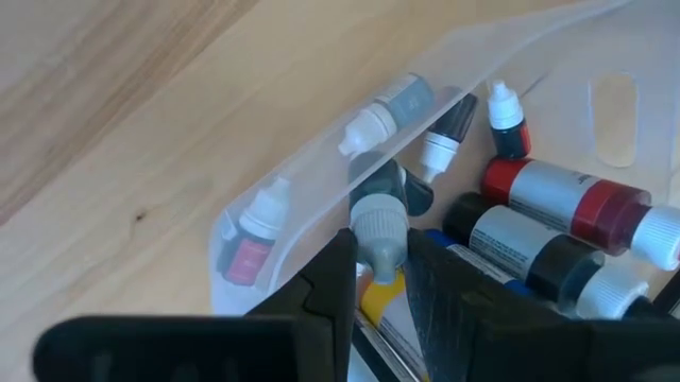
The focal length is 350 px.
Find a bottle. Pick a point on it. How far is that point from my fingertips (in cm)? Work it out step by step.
Where the fingertips would meet: pixel (371, 250), depth ≈ 10.9 cm
Bottle: pixel (546, 258), depth ≈ 16.0 cm
Ahead = object depth - fingertip depth = 16.0 - 10.9 = 5.1 cm
Right of the fingertips ≈ 8.7 cm
Down from the fingertips ≈ 1.3 cm
Straight-line distance = √(ahead² + right² + down²) = √(5.1² + 8.7² + 1.3²) = 10.2 cm
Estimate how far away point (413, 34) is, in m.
0.163
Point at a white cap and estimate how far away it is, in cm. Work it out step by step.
Position in the image: (655, 245)
Opposite edges: (655, 207), (655, 264)
Size in pixels = 264 - 207 = 57 px
Actual size ≈ 2.5 cm
Depth = focal length · actual size / size in pixels = 350 · 2.5 / 57 = 15.4 cm
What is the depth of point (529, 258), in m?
0.165
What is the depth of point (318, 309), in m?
0.062
